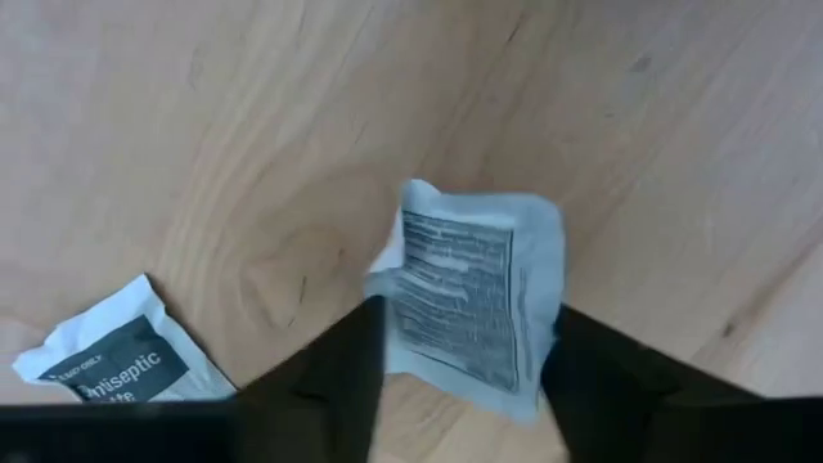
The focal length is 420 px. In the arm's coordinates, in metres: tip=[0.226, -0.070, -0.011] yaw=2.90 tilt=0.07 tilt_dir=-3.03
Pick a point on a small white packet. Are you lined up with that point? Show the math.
Small white packet: at (467, 268)
Spot straight below the gripper: (453, 308)
Gap right in the image ≈ 0.001 m
Gap up in the image ≈ 0.019 m
Image right, in the arm's axes = (cos(yaw), sin(yaw)) = (cos(2.90), sin(2.90)) = (-0.971, 0.239)
Image up, in the arm's axes = (-sin(yaw), cos(yaw)) = (-0.239, -0.971)
Move = gap right × image right + gap up × image up = 0.001 × (-0.971, 0.239) + 0.019 × (-0.239, -0.971) = (-0.006, -0.018) m
Target = tip + move = (0.226, -0.070) + (-0.006, -0.018) = (0.220, -0.088) m
Length of the move = √((-0.006)² + (-0.018)²) = 0.019 m
Lined up (within 0.02 m)? 0.019 < 0.02, so yes
